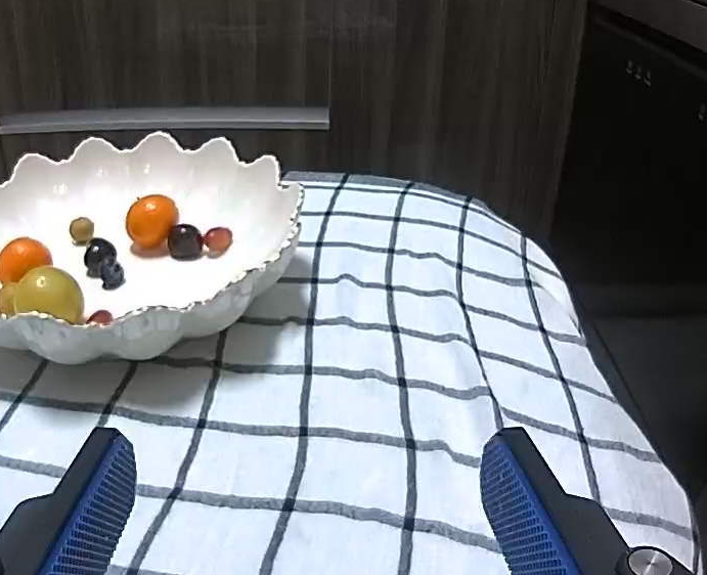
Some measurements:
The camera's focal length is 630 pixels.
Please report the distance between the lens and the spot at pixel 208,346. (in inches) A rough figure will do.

About 16 inches.

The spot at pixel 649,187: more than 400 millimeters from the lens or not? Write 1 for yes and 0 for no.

1

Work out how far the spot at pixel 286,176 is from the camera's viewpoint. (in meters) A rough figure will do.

About 0.63 meters.

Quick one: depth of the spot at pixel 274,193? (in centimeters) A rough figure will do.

About 49 centimeters.

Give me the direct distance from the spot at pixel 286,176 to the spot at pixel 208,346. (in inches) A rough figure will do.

About 11 inches.

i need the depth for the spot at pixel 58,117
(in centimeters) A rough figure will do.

About 96 centimeters.

